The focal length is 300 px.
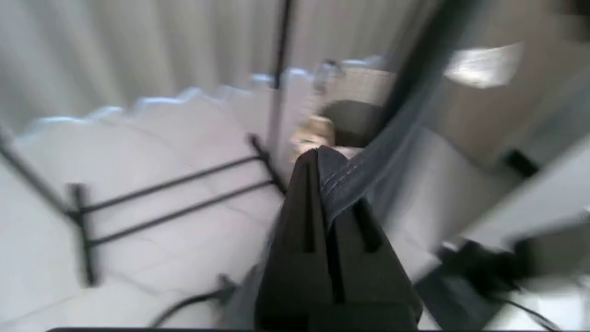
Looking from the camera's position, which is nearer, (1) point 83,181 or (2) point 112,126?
(1) point 83,181

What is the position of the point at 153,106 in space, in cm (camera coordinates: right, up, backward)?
(-67.2, 29.8, -144.0)

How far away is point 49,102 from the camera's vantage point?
4.050ft

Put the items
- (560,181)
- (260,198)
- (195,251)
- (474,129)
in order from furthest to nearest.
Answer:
(474,129)
(260,198)
(195,251)
(560,181)

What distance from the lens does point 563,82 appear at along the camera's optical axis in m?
1.120

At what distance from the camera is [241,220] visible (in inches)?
44.83

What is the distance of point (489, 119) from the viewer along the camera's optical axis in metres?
1.392

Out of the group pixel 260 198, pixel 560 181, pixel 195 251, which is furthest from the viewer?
pixel 260 198

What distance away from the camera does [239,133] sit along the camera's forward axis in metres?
1.416

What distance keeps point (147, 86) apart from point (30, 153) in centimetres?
53.3

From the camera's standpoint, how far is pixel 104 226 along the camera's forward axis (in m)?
1.048

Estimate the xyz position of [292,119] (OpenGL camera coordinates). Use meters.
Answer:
(-0.001, 0.248, -1.531)

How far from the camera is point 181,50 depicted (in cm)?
131.6

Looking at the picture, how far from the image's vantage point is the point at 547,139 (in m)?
1.357

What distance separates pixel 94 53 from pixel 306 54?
1014mm

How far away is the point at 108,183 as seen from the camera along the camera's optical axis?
115.5 cm

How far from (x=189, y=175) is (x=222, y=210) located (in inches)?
8.43

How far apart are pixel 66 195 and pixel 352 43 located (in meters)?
1.614

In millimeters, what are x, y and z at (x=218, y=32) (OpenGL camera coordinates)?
(-328, 594, -1308)

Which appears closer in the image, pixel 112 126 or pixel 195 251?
pixel 195 251

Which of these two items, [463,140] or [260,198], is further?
[463,140]

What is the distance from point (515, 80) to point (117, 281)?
1.694 meters

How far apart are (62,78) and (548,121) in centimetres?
203.4
